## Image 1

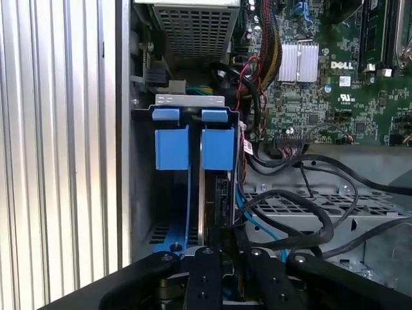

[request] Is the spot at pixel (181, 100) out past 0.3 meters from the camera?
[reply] no
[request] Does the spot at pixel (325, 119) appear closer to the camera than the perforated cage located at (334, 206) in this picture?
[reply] no
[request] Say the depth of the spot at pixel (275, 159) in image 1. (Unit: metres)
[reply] about 0.306 meters
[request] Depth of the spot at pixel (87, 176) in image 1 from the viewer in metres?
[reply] about 0.320 meters
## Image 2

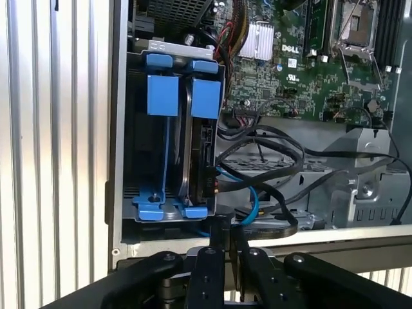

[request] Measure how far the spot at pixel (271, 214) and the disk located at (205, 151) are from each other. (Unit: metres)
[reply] about 0.101 meters
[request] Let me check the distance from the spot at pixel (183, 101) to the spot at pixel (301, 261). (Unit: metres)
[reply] about 0.130 meters
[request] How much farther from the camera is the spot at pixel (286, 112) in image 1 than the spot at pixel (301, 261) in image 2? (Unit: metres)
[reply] 0.198 meters
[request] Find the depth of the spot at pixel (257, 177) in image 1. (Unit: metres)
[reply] about 0.314 meters
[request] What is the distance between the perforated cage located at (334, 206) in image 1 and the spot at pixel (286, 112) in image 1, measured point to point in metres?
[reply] about 0.117 meters
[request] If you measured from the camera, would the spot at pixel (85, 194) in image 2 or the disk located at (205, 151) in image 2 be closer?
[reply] the disk located at (205, 151) in image 2
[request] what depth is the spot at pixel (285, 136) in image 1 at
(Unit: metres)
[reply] about 0.299 meters
